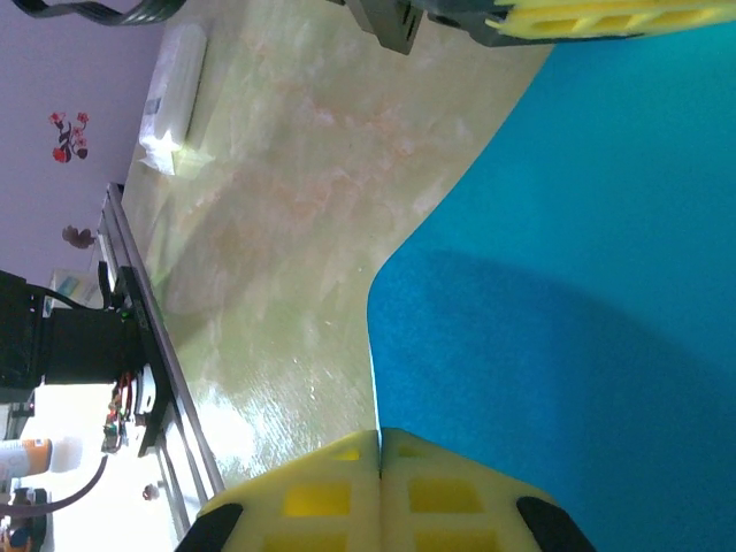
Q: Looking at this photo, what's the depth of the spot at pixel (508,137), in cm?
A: Close to 12.7 cm.
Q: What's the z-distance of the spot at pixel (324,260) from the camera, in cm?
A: The camera is 19.1 cm from the spot at pixel (324,260).
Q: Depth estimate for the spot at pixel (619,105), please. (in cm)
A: Estimated at 10.3 cm.
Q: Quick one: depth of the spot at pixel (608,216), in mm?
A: It's 103 mm away.
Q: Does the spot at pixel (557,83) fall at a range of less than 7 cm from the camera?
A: no
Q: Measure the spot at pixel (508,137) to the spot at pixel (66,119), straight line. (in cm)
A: Close to 60.2 cm.
